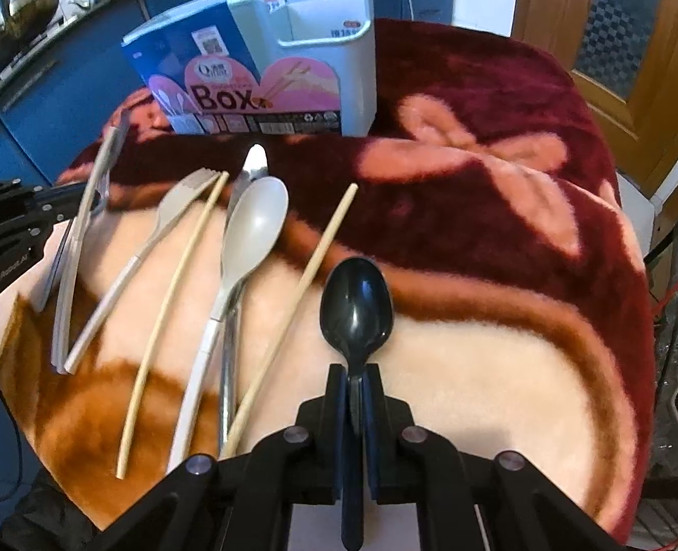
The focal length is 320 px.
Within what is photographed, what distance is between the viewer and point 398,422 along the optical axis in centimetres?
8.4

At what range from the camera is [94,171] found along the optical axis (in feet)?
0.55

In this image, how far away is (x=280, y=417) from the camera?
12.1 centimetres

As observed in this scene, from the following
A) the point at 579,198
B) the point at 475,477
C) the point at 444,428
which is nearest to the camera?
the point at 475,477

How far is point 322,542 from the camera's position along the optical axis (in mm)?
92

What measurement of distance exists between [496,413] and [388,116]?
0.23 metres

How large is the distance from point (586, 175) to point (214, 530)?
0.29 metres

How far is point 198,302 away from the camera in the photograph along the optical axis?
153 millimetres

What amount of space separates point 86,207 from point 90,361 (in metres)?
0.10

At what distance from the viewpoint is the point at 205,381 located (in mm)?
131

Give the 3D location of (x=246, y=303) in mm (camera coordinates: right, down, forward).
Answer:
(-45, 13, 149)

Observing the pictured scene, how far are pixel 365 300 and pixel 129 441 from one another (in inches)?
5.36

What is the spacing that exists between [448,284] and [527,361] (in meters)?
0.05

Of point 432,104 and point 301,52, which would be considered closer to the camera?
point 301,52

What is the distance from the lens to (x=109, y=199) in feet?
0.70

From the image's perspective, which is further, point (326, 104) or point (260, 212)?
point (326, 104)

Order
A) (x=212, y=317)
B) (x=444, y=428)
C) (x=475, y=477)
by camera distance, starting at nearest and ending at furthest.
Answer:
(x=475, y=477), (x=444, y=428), (x=212, y=317)

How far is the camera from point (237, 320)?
5.58 inches

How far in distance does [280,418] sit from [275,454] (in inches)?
2.13

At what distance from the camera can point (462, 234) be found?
153mm

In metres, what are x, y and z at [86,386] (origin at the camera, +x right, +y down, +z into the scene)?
(-0.151, 0.063, 0.135)

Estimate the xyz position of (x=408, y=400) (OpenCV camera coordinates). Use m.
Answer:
(0.028, 0.050, 0.118)

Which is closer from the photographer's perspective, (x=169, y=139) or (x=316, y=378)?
(x=316, y=378)
